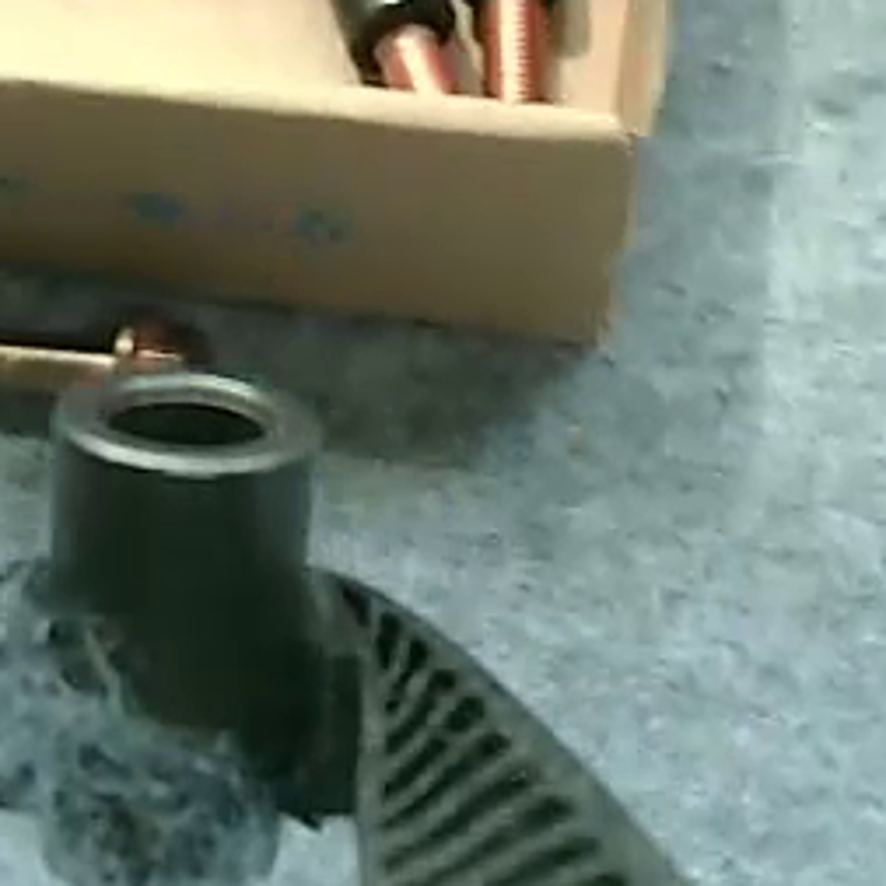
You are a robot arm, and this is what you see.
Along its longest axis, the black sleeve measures 25 mm.
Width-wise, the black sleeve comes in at 17 mm.
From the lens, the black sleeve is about 102 mm away.
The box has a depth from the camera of 211 mm.
